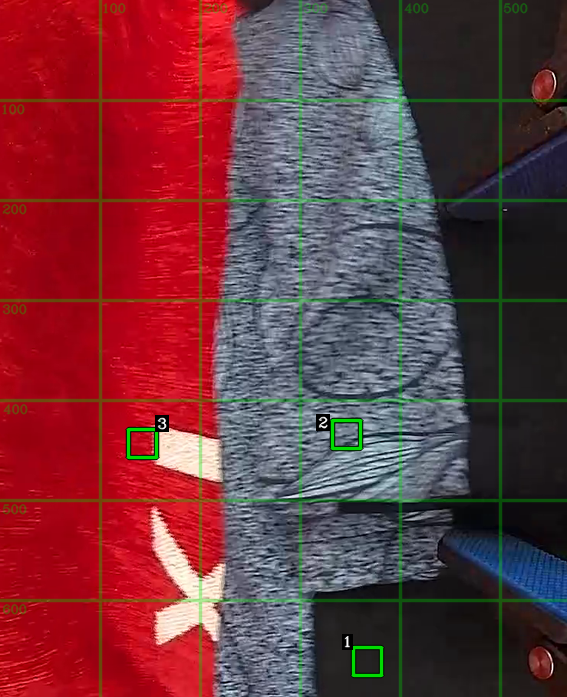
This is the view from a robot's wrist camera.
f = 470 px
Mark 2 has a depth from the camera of 4.9 in.
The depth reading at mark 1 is 4.6 in.
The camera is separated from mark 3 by 7.1 in.
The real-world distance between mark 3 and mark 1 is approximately 4.6 in.
